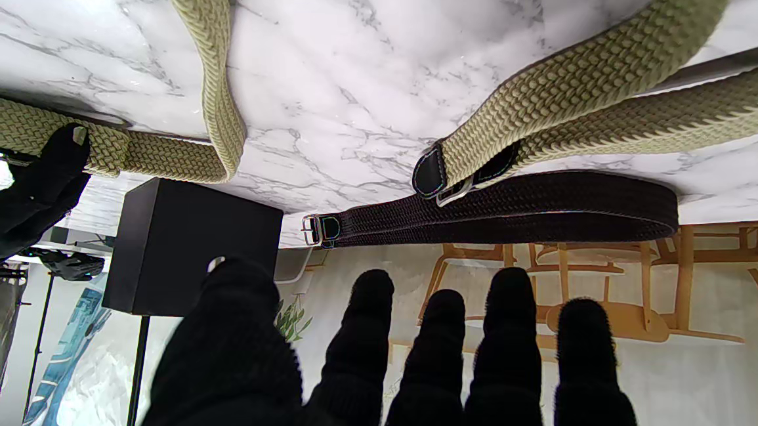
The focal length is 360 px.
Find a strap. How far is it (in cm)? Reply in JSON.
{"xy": [567, 205], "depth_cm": 27.9}
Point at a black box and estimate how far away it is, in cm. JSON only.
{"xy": [188, 224], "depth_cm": 39.3}
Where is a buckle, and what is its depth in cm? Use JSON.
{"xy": [459, 186], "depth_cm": 24.9}
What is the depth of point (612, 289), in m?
0.600
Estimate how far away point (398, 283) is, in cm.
77.9
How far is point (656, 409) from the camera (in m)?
0.524
